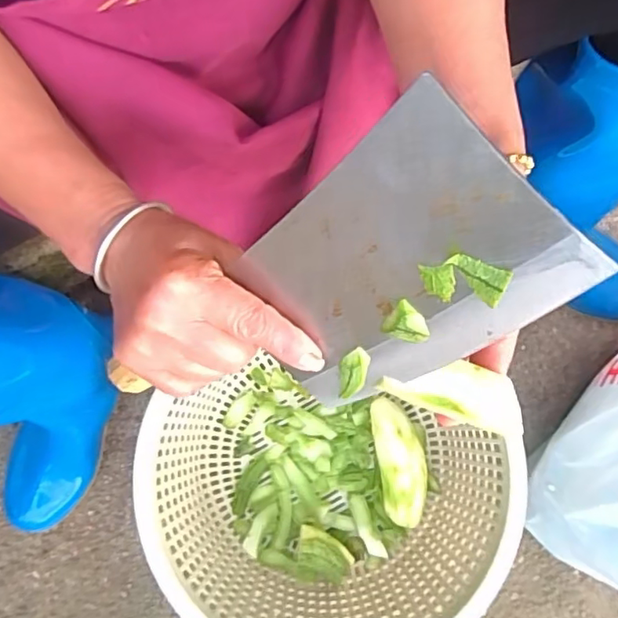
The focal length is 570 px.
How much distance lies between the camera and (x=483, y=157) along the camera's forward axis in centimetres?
19.9

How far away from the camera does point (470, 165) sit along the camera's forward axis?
203 mm

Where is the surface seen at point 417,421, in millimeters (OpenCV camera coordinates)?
(115, 119, 604)

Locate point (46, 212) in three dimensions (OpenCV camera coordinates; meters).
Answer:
(-0.141, -0.052, 0.308)

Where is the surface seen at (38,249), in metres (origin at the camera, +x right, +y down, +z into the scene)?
(-0.236, -0.052, 0.501)

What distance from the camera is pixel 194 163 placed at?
0.396 m

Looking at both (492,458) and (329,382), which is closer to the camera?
(329,382)

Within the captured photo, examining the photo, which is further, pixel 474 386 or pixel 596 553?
pixel 596 553

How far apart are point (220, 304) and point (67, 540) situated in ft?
1.511

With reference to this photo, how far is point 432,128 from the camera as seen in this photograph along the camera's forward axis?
0.654ft

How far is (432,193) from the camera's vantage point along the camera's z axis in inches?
8.49

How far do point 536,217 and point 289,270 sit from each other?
0.109 meters

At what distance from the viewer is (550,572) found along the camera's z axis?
58.5 centimetres

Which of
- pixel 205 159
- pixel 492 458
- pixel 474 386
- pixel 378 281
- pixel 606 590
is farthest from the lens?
pixel 606 590

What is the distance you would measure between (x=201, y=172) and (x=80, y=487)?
356 mm

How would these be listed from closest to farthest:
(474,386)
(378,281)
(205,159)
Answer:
(378,281), (474,386), (205,159)

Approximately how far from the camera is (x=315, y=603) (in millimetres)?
544

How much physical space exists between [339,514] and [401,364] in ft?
1.158

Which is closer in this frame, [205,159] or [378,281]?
[378,281]

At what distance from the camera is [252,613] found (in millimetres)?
499

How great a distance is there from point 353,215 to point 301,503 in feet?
1.394

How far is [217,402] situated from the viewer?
590 millimetres

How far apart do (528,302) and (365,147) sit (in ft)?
0.298
